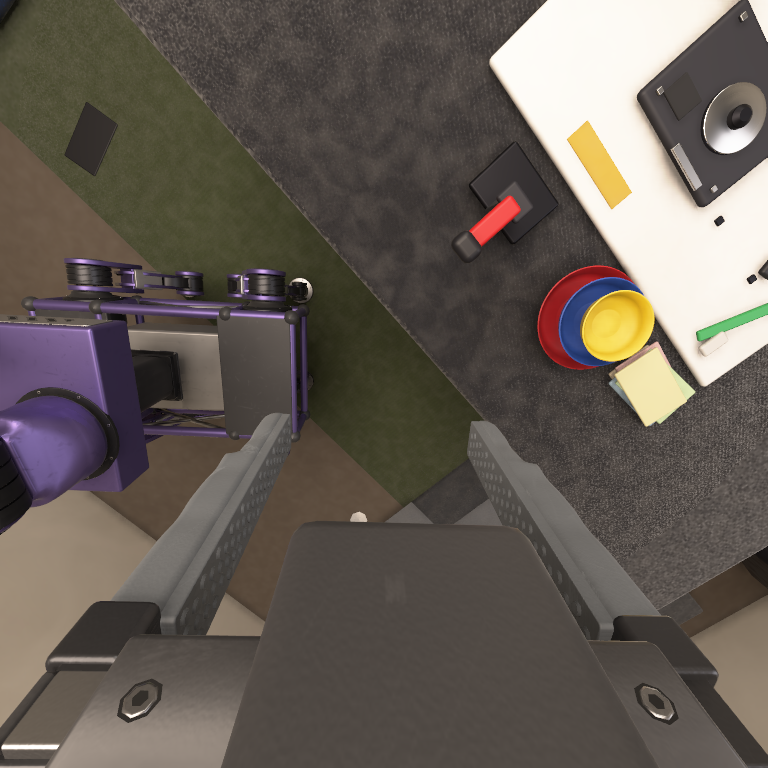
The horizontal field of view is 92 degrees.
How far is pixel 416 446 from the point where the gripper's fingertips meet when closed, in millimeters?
1430

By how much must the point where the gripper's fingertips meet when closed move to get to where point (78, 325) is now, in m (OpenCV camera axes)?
(-0.437, -0.107, 0.357)

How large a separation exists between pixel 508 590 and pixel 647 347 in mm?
831

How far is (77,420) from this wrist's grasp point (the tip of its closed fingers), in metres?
0.560

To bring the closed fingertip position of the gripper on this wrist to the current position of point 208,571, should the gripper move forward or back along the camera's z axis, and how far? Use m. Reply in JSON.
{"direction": "back", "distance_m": 0.085}

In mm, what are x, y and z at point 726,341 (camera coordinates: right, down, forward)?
(644, -80, 688)

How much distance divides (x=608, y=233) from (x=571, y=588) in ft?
2.383

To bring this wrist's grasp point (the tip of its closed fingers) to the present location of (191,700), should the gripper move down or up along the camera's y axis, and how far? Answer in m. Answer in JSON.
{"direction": "down", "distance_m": 0.017}

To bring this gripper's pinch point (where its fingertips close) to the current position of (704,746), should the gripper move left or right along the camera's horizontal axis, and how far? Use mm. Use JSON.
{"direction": "right", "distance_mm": 41}

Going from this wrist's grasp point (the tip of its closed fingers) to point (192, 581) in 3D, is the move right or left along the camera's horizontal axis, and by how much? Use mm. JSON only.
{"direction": "left", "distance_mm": 38}

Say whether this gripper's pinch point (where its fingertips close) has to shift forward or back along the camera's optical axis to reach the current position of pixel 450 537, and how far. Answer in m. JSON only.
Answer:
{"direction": "back", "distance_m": 0.121}

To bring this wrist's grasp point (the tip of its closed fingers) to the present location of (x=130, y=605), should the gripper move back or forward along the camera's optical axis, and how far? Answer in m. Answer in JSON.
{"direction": "back", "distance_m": 0.101}

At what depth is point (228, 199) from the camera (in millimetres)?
1269

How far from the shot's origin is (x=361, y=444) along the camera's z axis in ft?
5.127

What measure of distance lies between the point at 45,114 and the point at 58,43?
20.8 cm

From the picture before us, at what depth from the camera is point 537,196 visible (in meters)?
0.617

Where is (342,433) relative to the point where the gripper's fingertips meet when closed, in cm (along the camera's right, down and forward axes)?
(-17.4, 18.7, 137.9)

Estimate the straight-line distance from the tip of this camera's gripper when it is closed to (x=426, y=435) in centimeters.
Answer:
141.3

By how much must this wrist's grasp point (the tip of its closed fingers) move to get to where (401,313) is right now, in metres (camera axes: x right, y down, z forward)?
(0.035, -0.156, 0.524)

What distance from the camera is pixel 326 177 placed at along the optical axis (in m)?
0.620
